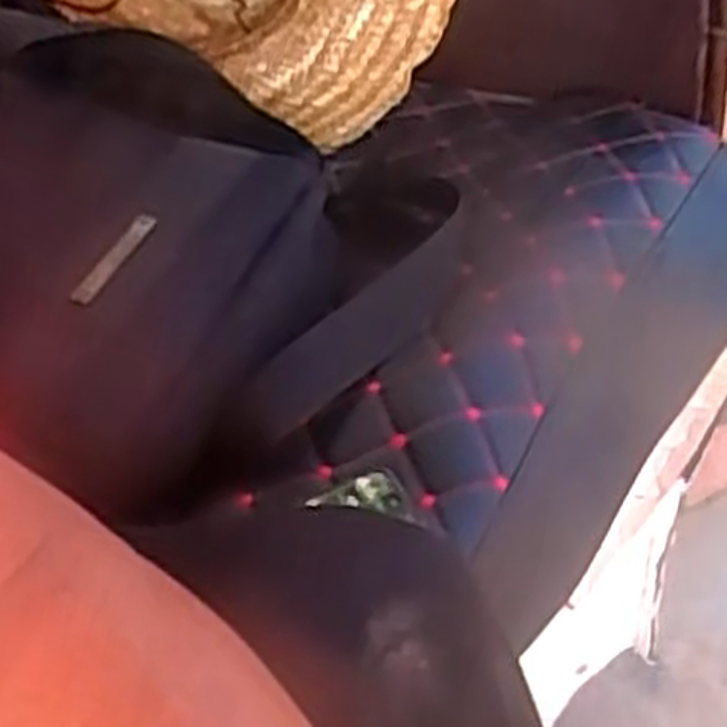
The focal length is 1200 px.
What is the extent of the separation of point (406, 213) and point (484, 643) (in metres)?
0.488

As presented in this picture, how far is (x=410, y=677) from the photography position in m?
0.352

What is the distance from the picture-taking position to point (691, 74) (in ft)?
2.783

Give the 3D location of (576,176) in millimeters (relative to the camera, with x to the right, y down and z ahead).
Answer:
(141, -121, 800)

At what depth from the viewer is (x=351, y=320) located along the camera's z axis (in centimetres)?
69.0

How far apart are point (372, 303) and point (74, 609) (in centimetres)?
42.9

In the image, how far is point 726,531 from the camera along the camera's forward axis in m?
1.001

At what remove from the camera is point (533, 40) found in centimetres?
91.9

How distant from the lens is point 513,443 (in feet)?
2.149

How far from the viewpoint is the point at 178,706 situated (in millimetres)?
278

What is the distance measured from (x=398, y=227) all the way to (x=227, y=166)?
0.453 feet

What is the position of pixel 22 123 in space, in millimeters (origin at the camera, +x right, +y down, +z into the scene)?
(-199, -138, 760)

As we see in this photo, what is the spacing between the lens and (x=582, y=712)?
0.884 m

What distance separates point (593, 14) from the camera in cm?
88.3

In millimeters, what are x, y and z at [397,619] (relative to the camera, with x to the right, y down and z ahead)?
(10, 77, 356)

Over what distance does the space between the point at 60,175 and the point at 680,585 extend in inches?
22.32

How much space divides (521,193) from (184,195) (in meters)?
0.218
